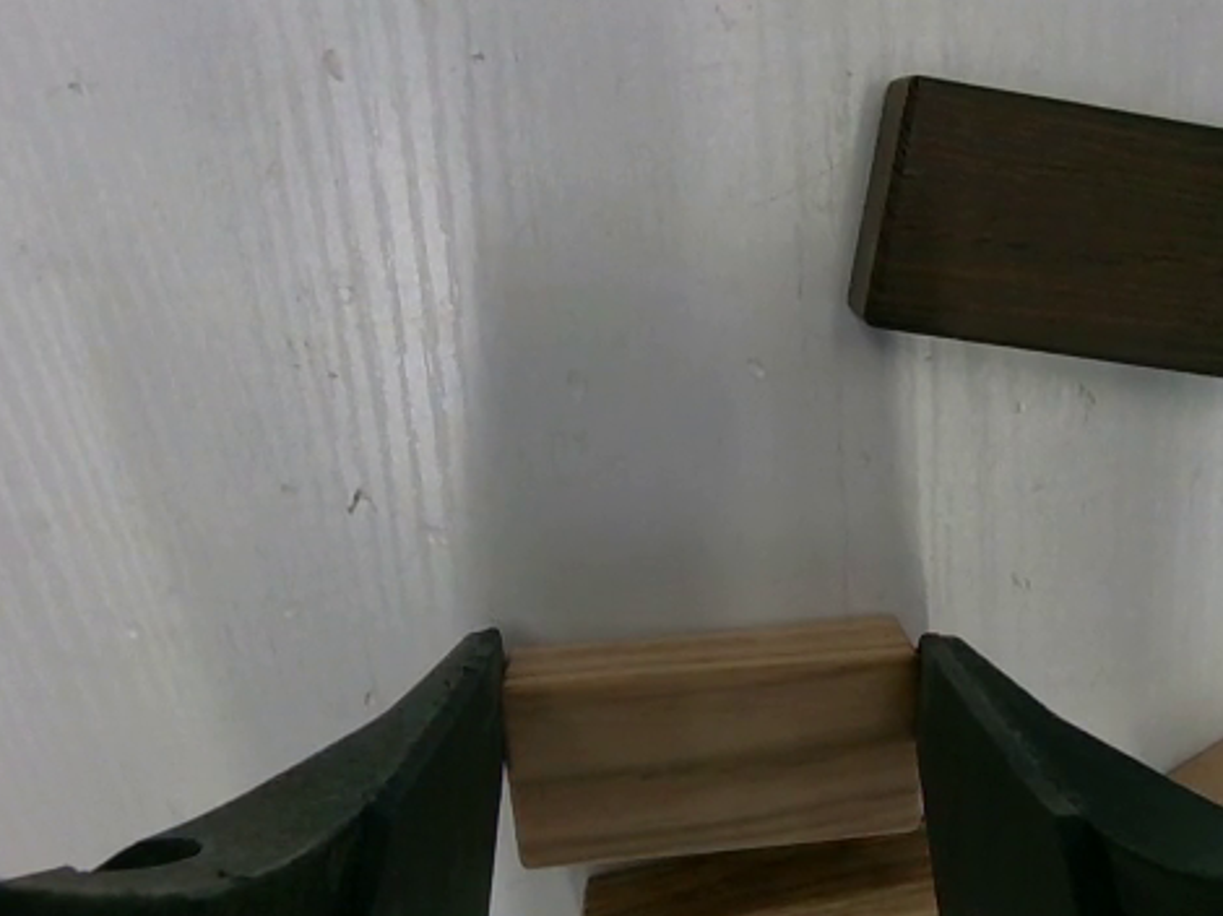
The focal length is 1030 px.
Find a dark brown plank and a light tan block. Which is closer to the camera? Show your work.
Dark brown plank: pixel (1109, 227), depth ~ 12.3 cm
Light tan block: pixel (709, 729), depth ~ 14.3 cm
Depths: 12.3 < 14.3
Closer to the camera: dark brown plank
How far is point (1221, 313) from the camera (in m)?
0.128
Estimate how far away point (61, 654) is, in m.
0.150
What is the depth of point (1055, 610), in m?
0.157
